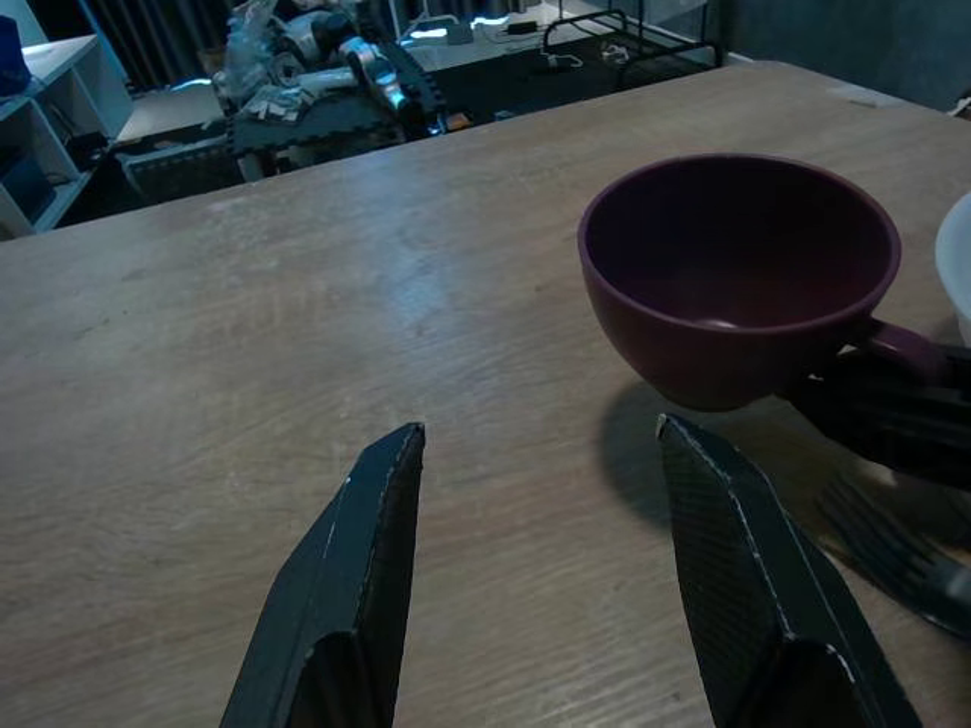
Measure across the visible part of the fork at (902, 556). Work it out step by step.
True size: about 1.9 cm
Edges: (880, 589), (917, 536)
Apparent size = sqrt((917 - 880)^2 + (589 - 536)^2) = 65 px
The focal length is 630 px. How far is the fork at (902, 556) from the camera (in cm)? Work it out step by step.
Depth = focal length * true size / apparent size = 630 * 1.9 / 65 = 18.4 cm
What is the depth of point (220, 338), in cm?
32.6
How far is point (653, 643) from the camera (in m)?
0.176
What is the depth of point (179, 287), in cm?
37.7
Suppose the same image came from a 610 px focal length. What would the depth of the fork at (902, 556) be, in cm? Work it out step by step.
Depth = focal length * true size / apparent size = 610 * 1.9 / 65 = 17.8 cm
